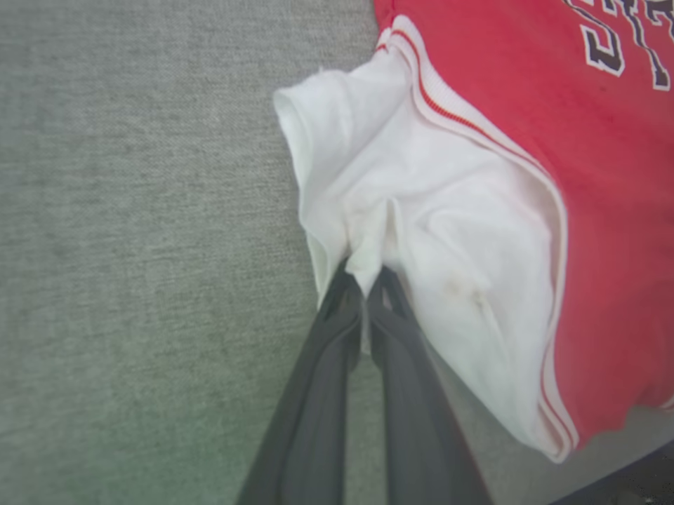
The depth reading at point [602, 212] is 127 millimetres.
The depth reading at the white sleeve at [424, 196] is 111 millimetres.
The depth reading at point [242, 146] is 114 millimetres.
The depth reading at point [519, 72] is 132 millimetres.
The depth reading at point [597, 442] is 120 millimetres.
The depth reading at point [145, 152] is 109 millimetres.
